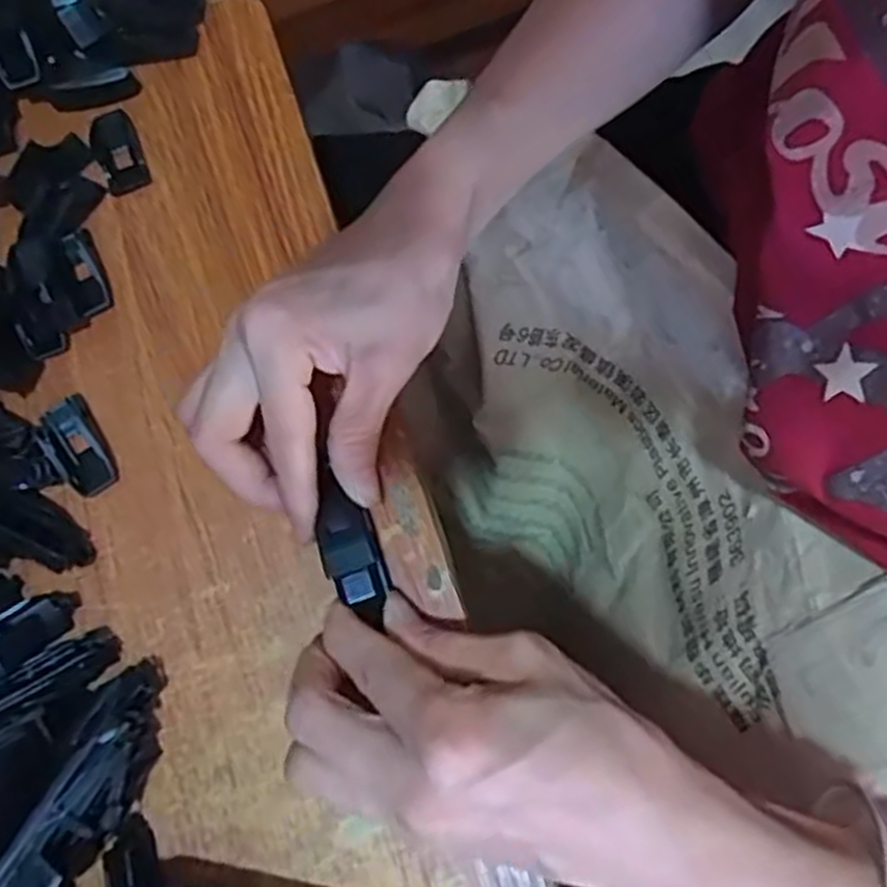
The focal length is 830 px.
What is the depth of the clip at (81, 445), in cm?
33.2
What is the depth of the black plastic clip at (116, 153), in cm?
38.0
